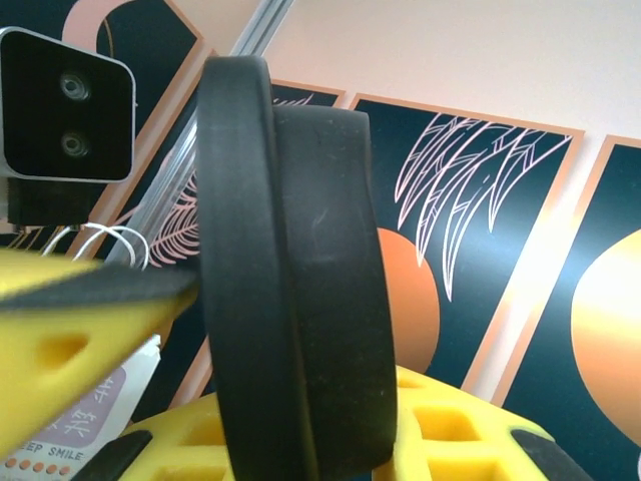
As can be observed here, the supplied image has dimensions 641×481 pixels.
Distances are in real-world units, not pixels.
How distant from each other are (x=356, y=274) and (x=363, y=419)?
0.074 feet

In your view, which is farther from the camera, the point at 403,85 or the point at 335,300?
the point at 403,85

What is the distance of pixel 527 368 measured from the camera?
410mm

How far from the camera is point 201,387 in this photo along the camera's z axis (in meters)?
0.571

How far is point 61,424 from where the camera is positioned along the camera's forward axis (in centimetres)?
37.6

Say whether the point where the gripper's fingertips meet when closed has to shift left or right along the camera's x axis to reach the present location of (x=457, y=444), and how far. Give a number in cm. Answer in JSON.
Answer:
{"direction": "right", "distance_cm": 1.8}

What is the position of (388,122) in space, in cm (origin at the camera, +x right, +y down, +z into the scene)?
(10.1, -18.1, 58.7)

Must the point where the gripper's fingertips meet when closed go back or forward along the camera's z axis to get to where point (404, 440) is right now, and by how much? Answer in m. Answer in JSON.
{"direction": "back", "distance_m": 0.033}

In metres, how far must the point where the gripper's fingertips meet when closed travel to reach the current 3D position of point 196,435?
0.038

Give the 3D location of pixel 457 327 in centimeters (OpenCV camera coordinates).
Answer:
(15.7, 9.5, 45.3)

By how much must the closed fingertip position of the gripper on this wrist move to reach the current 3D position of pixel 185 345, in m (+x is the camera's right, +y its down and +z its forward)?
(-0.210, 0.121, 0.517)

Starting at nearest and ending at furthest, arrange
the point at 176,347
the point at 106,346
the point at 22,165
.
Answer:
the point at 106,346
the point at 22,165
the point at 176,347

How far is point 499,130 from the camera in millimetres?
510

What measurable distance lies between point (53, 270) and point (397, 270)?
1.529 ft

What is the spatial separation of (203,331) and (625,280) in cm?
54.0

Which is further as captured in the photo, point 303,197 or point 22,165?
point 22,165

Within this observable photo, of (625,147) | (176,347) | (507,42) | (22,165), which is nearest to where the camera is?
(22,165)

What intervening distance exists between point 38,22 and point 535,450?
2.221ft

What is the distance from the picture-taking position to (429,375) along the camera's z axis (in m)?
0.448

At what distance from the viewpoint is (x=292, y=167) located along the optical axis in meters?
0.063

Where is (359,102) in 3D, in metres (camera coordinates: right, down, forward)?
(0.061, -0.224, 0.623)

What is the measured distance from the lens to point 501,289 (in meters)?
0.446

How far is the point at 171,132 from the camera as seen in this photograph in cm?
71.5

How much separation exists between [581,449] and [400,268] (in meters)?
0.257

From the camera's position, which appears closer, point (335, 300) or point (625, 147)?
point (335, 300)

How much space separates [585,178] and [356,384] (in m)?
0.497

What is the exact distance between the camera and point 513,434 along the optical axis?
0.061 meters
